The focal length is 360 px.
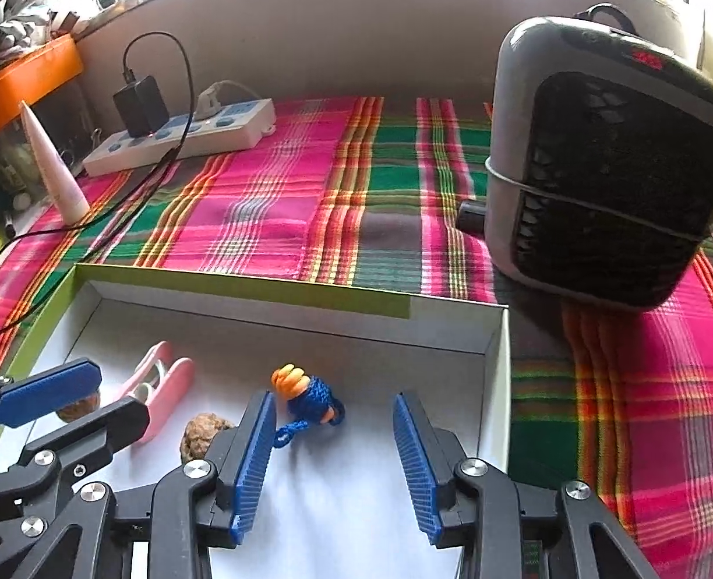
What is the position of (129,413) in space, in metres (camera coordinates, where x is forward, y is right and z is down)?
(0.105, -0.082, 0.044)

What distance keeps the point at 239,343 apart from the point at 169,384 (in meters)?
0.04

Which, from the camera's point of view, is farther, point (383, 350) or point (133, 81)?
point (133, 81)

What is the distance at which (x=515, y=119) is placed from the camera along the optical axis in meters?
0.12

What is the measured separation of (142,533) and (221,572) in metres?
0.07

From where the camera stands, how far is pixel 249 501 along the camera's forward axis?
2.85 inches

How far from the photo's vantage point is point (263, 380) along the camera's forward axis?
153mm

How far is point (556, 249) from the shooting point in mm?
142

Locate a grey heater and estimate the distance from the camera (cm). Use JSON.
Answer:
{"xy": [608, 164], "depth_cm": 10.7}

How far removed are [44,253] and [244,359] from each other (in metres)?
0.28

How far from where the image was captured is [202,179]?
0.28m

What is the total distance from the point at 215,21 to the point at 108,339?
0.43m

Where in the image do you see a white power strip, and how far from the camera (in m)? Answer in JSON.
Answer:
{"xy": [224, 138], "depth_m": 0.304}

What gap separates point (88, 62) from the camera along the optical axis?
0.36 meters

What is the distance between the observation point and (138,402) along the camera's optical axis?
0.357 ft

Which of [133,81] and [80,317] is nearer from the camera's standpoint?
[80,317]

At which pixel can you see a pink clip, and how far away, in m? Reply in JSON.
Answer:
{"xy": [165, 385], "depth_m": 0.137}

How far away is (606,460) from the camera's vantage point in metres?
0.11

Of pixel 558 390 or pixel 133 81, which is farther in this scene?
pixel 133 81

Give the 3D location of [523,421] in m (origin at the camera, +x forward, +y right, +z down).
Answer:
(0.131, 0.071, 0.054)

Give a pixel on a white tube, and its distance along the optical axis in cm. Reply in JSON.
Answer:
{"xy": [54, 169], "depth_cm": 23.7}
